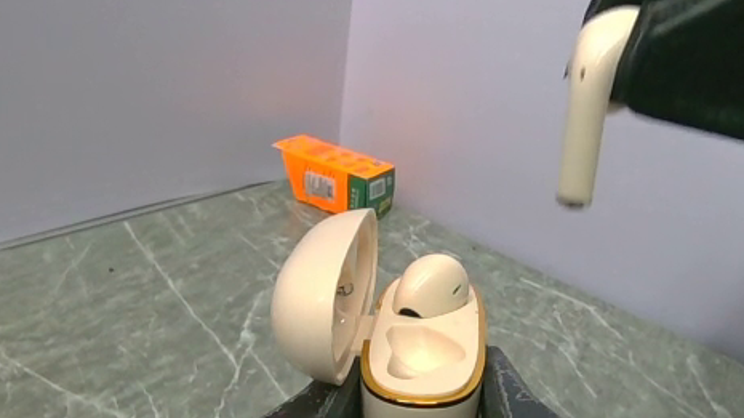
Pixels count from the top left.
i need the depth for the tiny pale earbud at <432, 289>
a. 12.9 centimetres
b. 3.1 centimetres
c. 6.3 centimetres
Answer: a
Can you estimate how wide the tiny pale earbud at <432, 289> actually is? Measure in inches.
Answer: 0.6 inches
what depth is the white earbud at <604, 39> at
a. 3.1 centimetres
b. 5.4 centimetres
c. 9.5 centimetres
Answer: c
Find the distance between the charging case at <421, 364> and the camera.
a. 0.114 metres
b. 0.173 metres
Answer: a
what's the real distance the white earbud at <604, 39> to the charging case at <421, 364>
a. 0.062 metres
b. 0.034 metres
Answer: a
